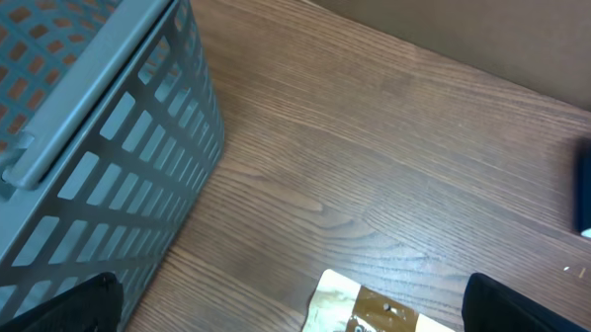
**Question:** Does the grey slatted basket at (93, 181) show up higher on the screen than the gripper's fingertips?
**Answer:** Yes

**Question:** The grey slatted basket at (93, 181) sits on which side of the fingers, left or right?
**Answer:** Left

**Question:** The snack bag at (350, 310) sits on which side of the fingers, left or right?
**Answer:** Right

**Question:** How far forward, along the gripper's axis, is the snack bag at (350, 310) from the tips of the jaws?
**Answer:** 18.0 centimeters

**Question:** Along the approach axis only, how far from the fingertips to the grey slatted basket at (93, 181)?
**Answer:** 8.5 centimeters

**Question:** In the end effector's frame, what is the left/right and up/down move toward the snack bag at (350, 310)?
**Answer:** 6.7 centimeters to the right, then 21.1 centimeters down

